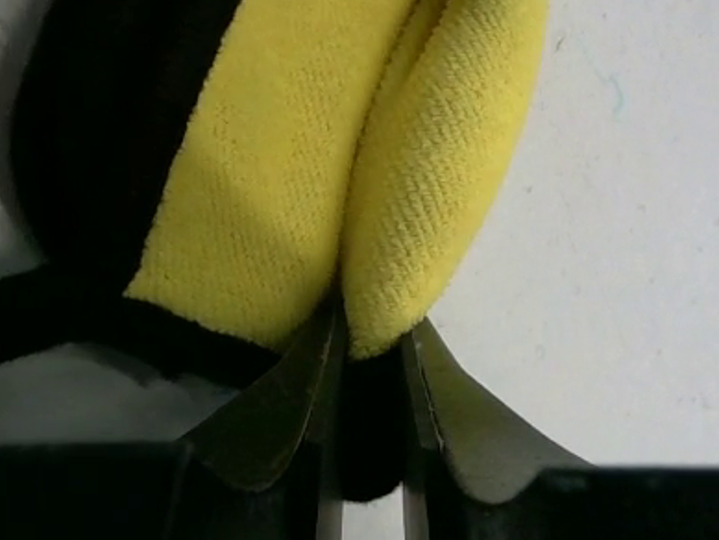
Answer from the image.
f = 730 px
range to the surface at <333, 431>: 10.3 cm
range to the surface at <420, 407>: 9.5 cm
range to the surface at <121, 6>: 11.4 cm
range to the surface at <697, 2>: 26.1 cm
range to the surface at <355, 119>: 14.6 cm
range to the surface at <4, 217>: 11.3 cm
